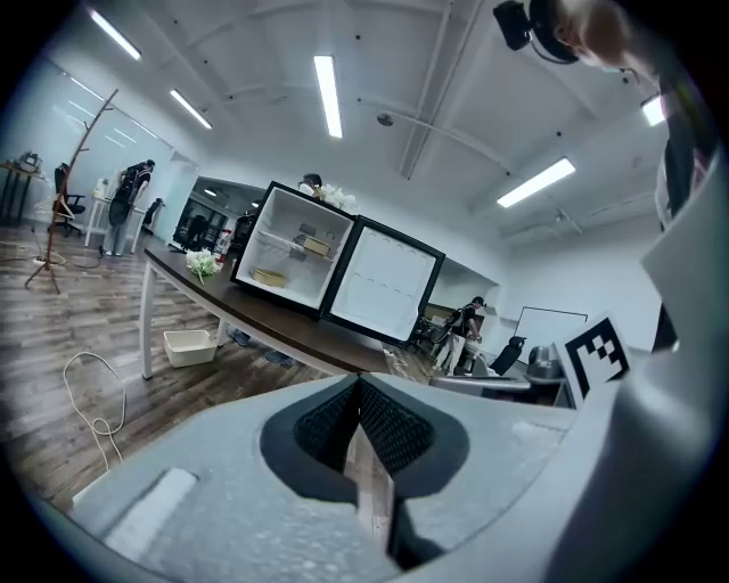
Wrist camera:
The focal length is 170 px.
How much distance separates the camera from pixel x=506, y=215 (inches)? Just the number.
109.7
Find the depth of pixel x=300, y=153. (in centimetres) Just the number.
295.4
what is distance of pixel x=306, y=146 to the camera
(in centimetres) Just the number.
291.9
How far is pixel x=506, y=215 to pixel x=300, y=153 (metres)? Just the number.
4.507
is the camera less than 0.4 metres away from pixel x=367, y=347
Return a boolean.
false
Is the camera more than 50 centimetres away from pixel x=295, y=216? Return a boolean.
true
